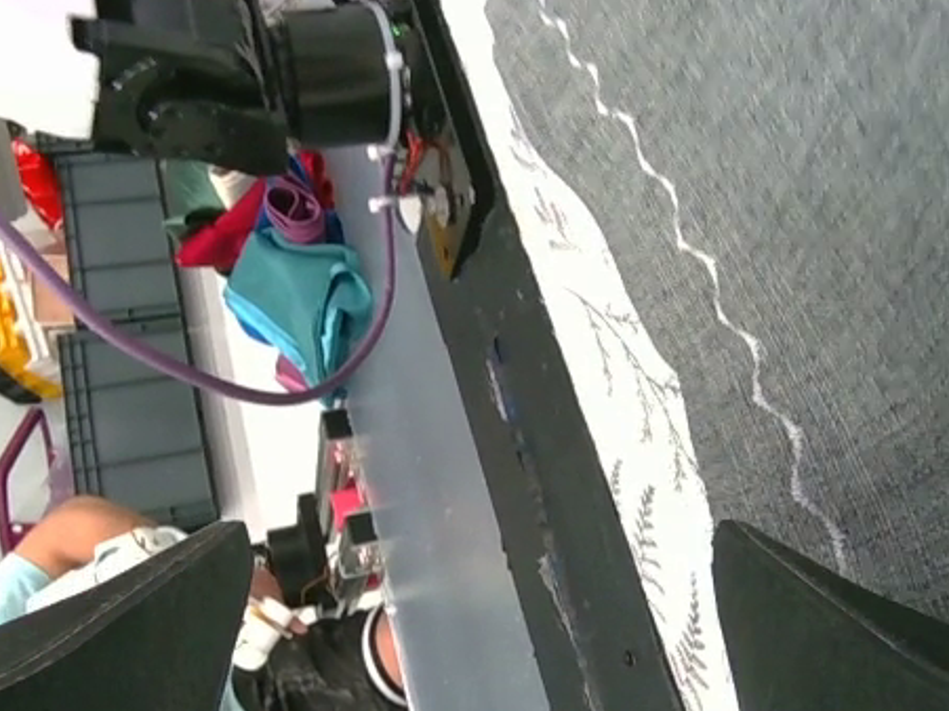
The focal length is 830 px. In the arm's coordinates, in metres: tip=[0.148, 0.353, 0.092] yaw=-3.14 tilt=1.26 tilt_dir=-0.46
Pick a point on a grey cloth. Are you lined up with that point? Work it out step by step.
Grey cloth: at (899, 116)
Going straight down, the gripper lands at: (815, 473)
Gap right in the picture ≈ 0.009 m
Gap up in the picture ≈ 0.070 m
Picture right, in the arm's axes = (cos(yaw), sin(yaw)) = (cos(-3.14), sin(-3.14)) = (-1.000, -0.002)
Picture up, in the arm's axes = (-sin(yaw), cos(yaw)) = (0.002, -1.000)
Move = gap right × picture right + gap up × picture up = 0.009 × (-1.000, -0.002) + 0.070 × (0.002, -1.000) = (-0.009, -0.070) m
New position = tip + move = (0.148, 0.353) + (-0.009, -0.070) = (0.139, 0.283) m
Distance to move = √((-0.009)² + (-0.070)²) = 0.071 m
Lined up (within 0.02 m)? 0.071 ≥ 0.02, so no
